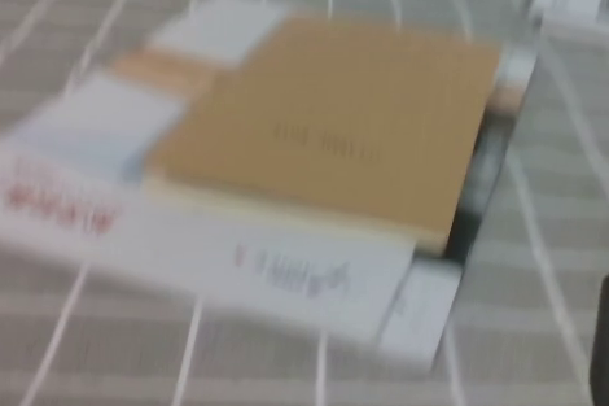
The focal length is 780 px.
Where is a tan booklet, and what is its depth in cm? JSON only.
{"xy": [332, 122], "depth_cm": 39.5}
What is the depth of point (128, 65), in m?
0.454
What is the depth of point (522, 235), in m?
0.356
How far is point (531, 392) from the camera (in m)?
0.282
